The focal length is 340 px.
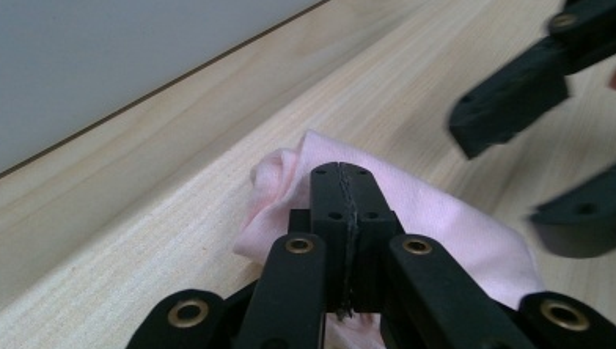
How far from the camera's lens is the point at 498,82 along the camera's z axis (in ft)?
0.382

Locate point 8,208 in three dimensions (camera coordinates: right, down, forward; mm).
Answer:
(-100, 11, 114)

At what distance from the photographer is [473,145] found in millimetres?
120

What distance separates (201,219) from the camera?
4.84 inches

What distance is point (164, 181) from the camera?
12.8 cm

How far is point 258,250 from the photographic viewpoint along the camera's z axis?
10.3 cm

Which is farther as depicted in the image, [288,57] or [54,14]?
[288,57]

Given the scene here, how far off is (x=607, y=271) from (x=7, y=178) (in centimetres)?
23.3

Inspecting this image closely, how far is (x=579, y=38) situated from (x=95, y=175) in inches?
6.77

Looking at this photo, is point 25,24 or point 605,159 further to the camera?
point 605,159

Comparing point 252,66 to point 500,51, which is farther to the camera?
point 500,51

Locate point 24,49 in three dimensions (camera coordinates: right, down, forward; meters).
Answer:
(-0.078, -0.034, 0.094)

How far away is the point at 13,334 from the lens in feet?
0.314

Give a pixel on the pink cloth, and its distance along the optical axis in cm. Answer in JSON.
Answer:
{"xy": [448, 224], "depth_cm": 10.4}

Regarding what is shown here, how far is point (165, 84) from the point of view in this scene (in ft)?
0.490

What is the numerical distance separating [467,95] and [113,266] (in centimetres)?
13.4

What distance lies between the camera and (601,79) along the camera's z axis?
21.8 centimetres

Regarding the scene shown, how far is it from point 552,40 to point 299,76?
0.104 meters
